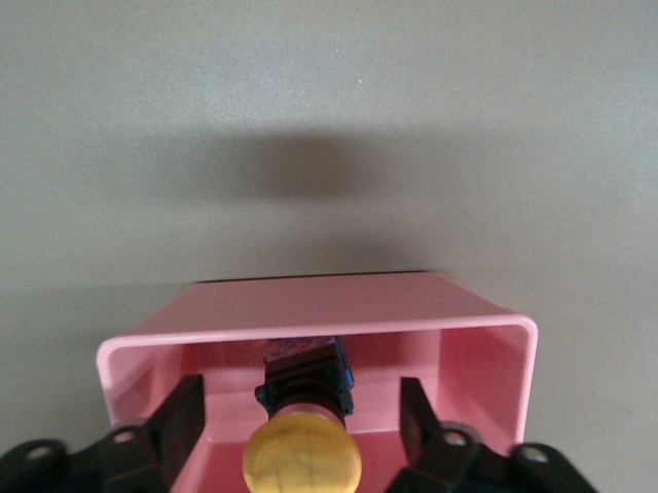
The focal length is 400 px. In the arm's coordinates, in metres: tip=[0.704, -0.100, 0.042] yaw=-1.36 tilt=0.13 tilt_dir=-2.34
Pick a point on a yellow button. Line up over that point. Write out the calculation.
Yellow button: pixel (302, 452)
Going straight down, the gripper lands at: (305, 392)
Offset right in the picture: about -0.002 m
Offset up in the picture: about 0.006 m (measured in the arm's xy plane; from this camera angle, the point appears below the landing spot)
Picture right, in the arm's axes = (cos(yaw), sin(yaw)) = (cos(-1.36), sin(-1.36)) = (0.209, -0.978)
Picture up, in the arm's axes = (-sin(yaw), cos(yaw)) = (0.978, 0.209)
Move = offset right * picture right + offset up * picture up = -0.002 * (0.209, -0.978) + 0.006 * (0.978, 0.209) = (0.005, 0.003) m
Target = tip + move = (0.704, -0.100) + (0.005, 0.003) = (0.709, -0.097) m
Length of the move = sqrt(0.005^2 + 0.003^2) = 0.006 m
Lined up before moving (within 0.02 m)? 0.006 < 0.02, so yes
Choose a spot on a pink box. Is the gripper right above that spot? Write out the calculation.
Pink box: pixel (405, 324)
Going straight down, the gripper lands at: (305, 392)
Offset right in the picture: about 0.033 m
Offset up in the picture: about 0.041 m
Picture right, in the arm's axes = (cos(yaw), sin(yaw)) = (cos(-1.36), sin(-1.36)) = (0.209, -0.978)
Picture up, in the arm's axes = (-sin(yaw), cos(yaw)) = (0.978, 0.209)
Move = offset right * picture right + offset up * picture up = 0.033 * (0.209, -0.978) + 0.041 * (0.978, 0.209) = (0.047, -0.024) m
Target = tip + move = (0.704, -0.100) + (0.047, -0.024) = (0.751, -0.124) m
Length of the move = sqrt(0.047^2 + (-0.024)^2) = 0.053 m
Lined up (within 0.02 m)? 0.053 >= 0.02, so no
